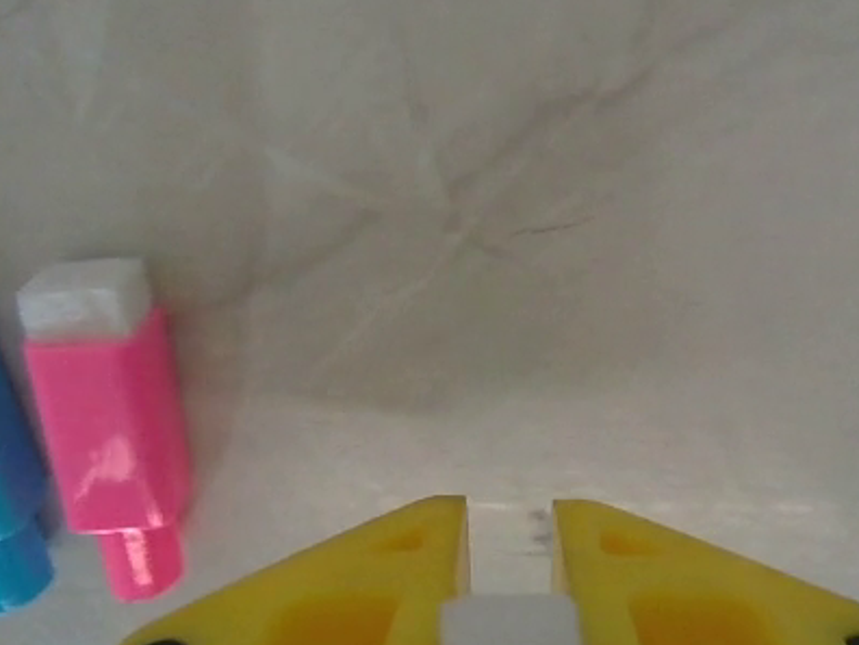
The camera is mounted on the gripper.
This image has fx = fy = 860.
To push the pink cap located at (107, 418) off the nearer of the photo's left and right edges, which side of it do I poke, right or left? Right.
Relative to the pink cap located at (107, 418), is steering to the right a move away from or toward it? Away from.
